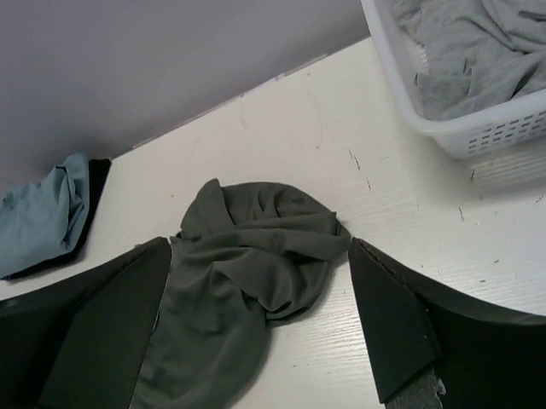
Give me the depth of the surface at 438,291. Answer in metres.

0.087 metres

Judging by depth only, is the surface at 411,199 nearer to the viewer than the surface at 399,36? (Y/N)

Y

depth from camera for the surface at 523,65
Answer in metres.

0.312 metres

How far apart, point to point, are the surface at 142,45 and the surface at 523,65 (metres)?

0.532 metres

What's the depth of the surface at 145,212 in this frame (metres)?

0.588 metres

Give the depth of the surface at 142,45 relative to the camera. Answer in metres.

0.552 metres

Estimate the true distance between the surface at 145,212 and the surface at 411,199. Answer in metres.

0.439 metres

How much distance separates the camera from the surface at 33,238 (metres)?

0.620 metres

